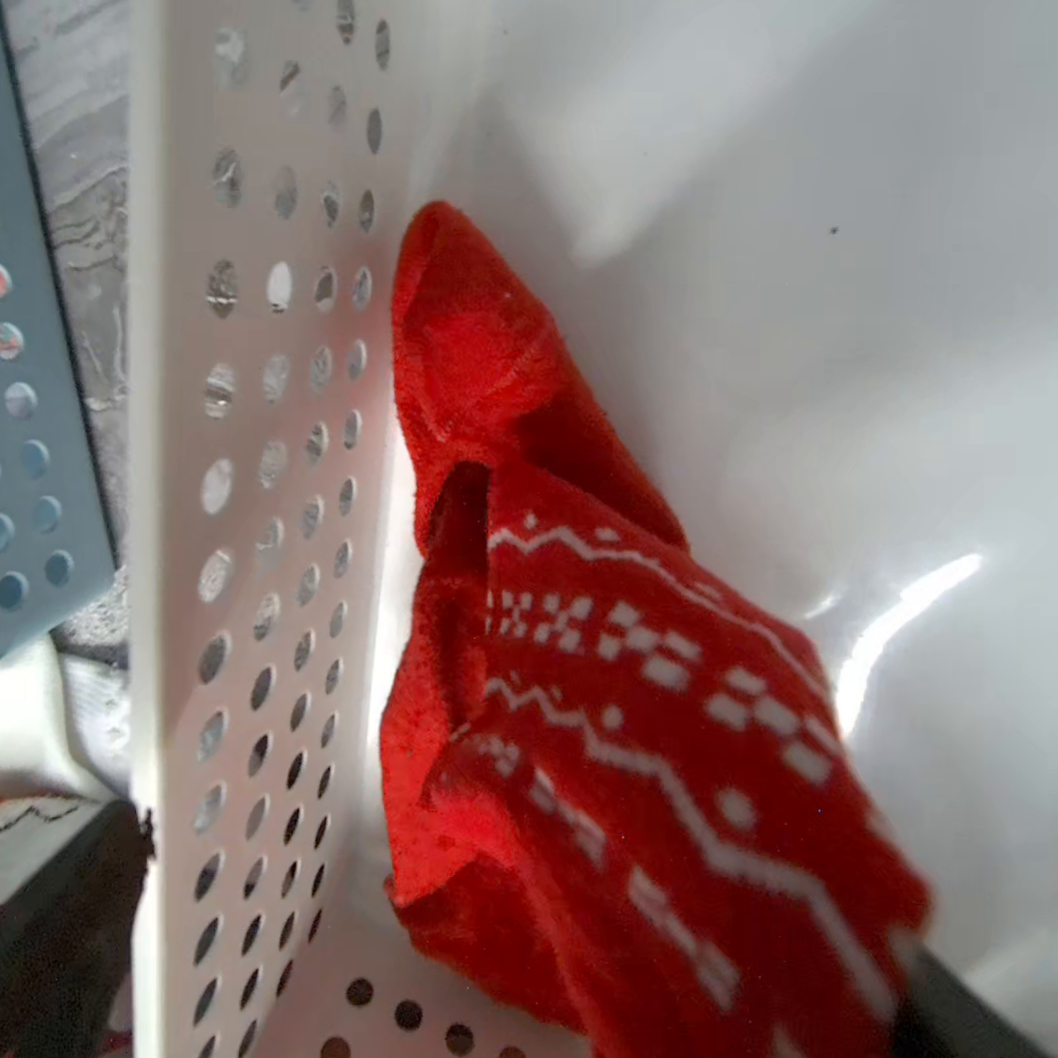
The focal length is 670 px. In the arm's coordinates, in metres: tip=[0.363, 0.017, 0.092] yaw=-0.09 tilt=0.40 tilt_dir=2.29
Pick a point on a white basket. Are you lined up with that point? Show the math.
White basket: at (948, 178)
Spot straight below the gripper: (539, 611)
Offset right in the picture ≈ 0.075 m
Offset up in the picture ≈ 0.093 m
Picture right, in the arm's axes = (cos(yaw), sin(yaw)) = (cos(-0.09), sin(-0.09)) = (0.996, -0.090)
Picture up, in the arm's axes = (-sin(yaw), cos(yaw)) = (0.090, 0.996)
Move = offset right × picture right + offset up × picture up = 0.075 × (0.996, -0.090) + 0.093 × (0.090, 0.996) = (0.083, 0.086) m
Goal = tip + move = (0.363, 0.017) + (0.083, 0.086) = (0.446, 0.103) m
Distance to move = √(0.083² + 0.086²) = 0.120 m
Lined up (within 0.02 m)? 0.120 ≥ 0.02, so no
